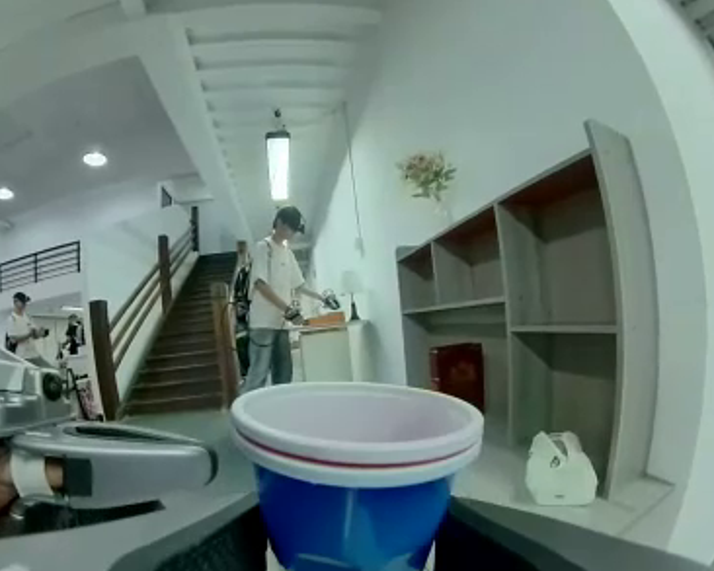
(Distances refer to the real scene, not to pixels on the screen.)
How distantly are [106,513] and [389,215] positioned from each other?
159.4 cm

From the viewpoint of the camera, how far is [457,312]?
98.5cm

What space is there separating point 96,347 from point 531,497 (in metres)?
3.595

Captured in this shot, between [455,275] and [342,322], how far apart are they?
0.895m

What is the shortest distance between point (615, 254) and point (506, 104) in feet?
1.800

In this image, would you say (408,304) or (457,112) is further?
(408,304)

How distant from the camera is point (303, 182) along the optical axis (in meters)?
3.470

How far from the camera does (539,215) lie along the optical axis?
2.091 ft

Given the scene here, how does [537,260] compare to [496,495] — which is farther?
[537,260]

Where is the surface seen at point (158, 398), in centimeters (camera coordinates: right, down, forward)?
(-227.5, 117.9, 279.3)

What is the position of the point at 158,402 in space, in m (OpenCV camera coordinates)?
(-2.202, 1.183, 2.690)

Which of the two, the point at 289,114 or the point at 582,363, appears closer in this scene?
the point at 582,363

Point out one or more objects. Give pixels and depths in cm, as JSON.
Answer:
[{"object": "upright white-rimmed blue plastic cup", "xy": [356, 499], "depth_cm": 5.1}]

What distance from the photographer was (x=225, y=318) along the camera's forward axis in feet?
8.797

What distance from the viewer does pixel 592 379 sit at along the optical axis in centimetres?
48.6

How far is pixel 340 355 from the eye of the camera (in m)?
1.638

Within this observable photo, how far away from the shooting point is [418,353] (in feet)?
3.799

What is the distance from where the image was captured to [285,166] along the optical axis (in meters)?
2.599
